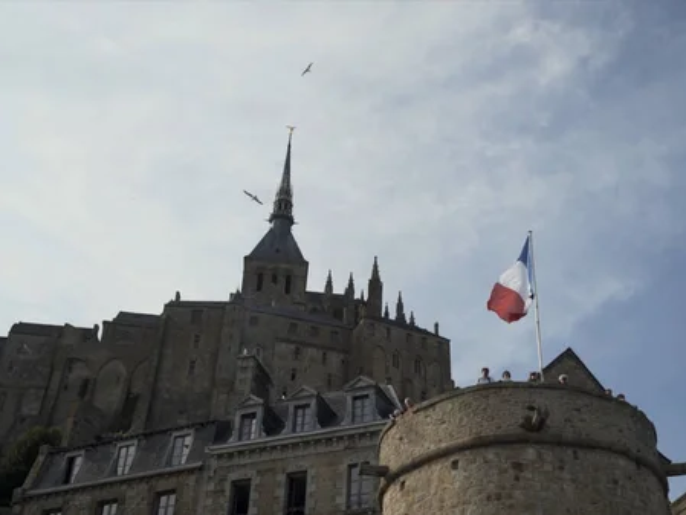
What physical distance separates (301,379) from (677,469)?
61.0 metres

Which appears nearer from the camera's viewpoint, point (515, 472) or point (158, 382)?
point (515, 472)

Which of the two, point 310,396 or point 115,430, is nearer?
point 310,396

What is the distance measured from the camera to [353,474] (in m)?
25.6

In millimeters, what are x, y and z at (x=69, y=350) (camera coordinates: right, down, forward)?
(-23172, 7916, 78350)

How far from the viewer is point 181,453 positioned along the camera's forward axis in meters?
29.1

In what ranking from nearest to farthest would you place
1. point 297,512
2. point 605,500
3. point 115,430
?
point 605,500 → point 297,512 → point 115,430

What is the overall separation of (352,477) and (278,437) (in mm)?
2684

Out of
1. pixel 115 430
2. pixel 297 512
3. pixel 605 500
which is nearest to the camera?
pixel 605 500

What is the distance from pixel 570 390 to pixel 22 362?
2798 inches

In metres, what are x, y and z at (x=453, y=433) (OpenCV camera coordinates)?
(1.71, 2.74, 14.14)

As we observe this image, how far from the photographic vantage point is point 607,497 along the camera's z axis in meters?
13.4

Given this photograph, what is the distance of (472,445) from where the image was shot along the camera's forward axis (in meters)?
13.9

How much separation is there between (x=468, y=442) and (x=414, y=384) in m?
64.6

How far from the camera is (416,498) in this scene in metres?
14.3

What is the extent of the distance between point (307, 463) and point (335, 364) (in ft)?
169

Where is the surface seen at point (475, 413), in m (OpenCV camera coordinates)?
(2.06, 2.42, 14.09)

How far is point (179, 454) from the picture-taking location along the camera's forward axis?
95.4ft

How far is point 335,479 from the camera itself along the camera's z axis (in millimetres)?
25668

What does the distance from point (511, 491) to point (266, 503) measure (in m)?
14.1

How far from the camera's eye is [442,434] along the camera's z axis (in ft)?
46.9

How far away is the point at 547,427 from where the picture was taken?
13778 mm

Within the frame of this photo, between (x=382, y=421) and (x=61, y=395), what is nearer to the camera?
(x=382, y=421)
